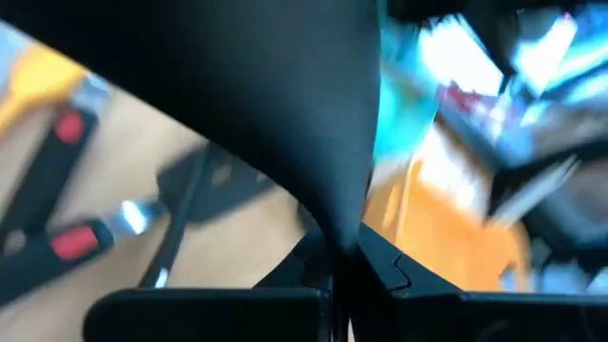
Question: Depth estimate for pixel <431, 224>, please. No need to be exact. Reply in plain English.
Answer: Estimated at 413 millimeters.

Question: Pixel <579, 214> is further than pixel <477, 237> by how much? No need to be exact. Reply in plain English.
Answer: 184 millimeters, approximately.

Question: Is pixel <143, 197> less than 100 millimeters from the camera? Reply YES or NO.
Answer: NO

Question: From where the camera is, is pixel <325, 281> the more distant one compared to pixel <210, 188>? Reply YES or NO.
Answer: NO

